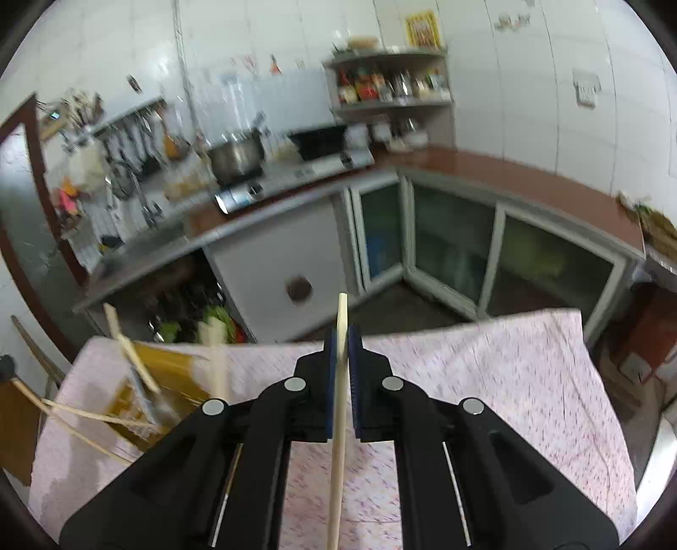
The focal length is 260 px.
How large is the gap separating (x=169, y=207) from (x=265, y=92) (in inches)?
32.27

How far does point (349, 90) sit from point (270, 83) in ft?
1.549

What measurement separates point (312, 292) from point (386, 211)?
0.536 meters

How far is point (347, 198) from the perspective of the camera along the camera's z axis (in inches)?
42.35

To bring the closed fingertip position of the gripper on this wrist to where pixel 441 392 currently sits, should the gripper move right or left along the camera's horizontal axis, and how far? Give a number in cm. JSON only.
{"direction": "right", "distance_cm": 12.3}

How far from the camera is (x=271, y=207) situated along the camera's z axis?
0.905 metres

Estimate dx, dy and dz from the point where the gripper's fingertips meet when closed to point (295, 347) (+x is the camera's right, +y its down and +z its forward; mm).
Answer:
(-64, 80, 243)

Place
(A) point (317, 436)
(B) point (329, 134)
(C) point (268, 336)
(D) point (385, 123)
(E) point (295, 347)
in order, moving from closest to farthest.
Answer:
(A) point (317, 436) < (E) point (295, 347) < (B) point (329, 134) < (C) point (268, 336) < (D) point (385, 123)

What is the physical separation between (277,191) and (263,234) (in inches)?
7.09

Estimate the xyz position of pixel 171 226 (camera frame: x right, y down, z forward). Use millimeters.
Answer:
(-762, -198, 1009)

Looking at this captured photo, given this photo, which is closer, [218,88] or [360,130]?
[218,88]

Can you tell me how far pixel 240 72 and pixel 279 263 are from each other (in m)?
1.082

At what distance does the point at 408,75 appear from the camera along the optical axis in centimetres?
117.0

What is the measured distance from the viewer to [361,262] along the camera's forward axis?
1279 mm

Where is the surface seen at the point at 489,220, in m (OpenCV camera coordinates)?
(0.580, -0.187, 0.871)

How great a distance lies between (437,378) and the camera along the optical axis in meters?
0.291

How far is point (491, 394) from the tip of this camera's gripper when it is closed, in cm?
24.9

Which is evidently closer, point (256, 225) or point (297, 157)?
point (256, 225)

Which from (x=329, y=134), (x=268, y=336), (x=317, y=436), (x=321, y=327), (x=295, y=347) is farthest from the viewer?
(x=321, y=327)

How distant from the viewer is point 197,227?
0.896m

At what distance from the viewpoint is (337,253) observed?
49.95 inches

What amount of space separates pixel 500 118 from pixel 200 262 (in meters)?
1.636

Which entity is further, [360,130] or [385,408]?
[360,130]

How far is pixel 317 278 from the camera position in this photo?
1.262 metres

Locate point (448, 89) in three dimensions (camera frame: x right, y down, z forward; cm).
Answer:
(65.5, -106.8, 117.9)

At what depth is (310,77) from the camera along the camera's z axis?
126.0 cm

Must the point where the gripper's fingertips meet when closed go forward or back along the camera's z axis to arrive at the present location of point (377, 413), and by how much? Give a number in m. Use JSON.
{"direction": "back", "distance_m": 0.060}
